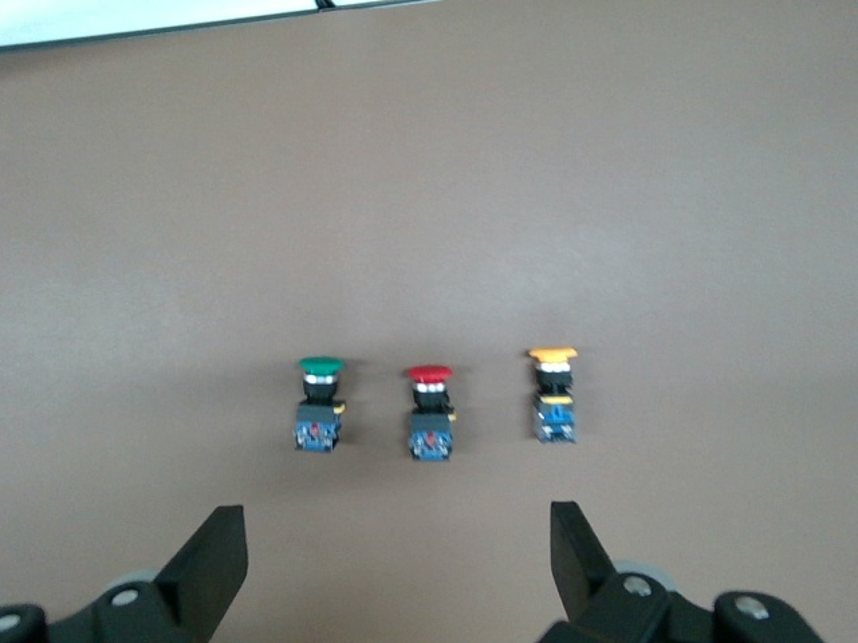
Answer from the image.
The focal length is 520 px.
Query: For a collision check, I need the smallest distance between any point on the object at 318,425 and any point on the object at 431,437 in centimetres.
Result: ~6 centimeters.
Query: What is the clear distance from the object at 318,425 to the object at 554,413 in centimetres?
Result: ~16 centimeters.
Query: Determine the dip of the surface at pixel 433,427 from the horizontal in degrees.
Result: ~6 degrees.
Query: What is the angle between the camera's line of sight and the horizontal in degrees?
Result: ~87 degrees.
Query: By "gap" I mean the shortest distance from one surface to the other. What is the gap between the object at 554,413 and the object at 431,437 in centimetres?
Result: ~7 centimeters.
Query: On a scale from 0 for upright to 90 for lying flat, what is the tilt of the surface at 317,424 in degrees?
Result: ~84 degrees.
